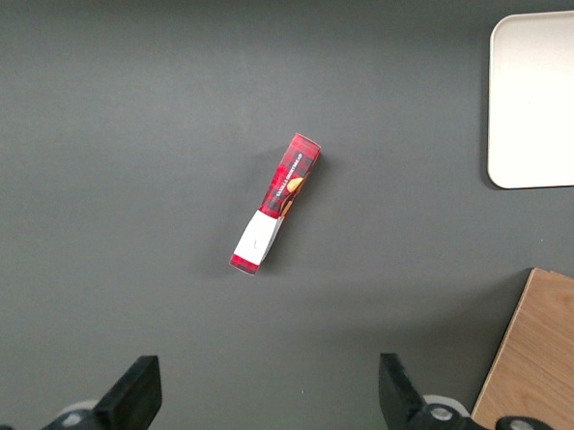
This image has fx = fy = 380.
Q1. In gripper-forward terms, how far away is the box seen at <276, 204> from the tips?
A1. About 37.4 cm, forward only.

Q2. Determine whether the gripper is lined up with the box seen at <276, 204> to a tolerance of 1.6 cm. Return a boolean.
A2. false

